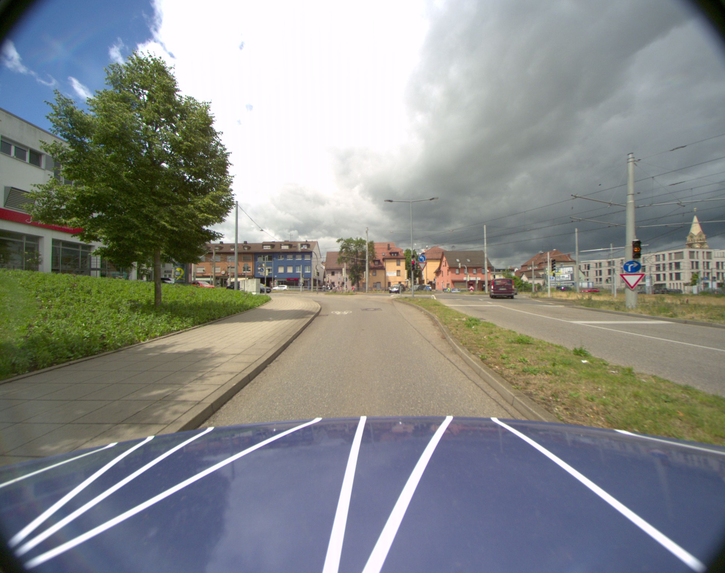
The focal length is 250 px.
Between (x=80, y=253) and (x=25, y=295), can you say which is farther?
(x=80, y=253)

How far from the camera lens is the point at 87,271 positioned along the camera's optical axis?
2151cm

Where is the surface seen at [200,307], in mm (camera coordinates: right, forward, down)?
(-7603, 11856, 856)

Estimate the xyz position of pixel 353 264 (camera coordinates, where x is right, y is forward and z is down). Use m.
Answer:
(-2.43, 58.14, -5.74)

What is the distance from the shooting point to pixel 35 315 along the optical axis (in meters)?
7.37

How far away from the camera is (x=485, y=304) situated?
17.2m

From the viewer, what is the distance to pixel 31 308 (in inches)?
315

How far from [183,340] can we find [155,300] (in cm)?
647

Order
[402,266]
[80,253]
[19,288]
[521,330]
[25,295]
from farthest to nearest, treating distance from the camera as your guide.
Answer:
[402,266] > [80,253] > [19,288] > [25,295] > [521,330]

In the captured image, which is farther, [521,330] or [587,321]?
[587,321]

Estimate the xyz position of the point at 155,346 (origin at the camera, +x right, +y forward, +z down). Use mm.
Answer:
(-5112, 6249, 1396)

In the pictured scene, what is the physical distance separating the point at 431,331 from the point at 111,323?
30.8ft

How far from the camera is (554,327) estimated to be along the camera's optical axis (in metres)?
8.83

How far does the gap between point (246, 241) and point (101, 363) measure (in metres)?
69.9

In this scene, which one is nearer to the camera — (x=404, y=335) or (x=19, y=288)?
(x=404, y=335)

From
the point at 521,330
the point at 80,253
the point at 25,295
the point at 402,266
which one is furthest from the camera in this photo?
the point at 402,266

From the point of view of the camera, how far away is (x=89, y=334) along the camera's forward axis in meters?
6.04

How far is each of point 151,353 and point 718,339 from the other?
14268 mm

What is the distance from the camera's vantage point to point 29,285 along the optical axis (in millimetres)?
10585

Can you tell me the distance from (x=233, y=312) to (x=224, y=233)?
368 cm

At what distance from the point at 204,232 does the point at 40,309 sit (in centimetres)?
539

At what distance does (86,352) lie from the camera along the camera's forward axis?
507 cm

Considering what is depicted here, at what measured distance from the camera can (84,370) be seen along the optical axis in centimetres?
455
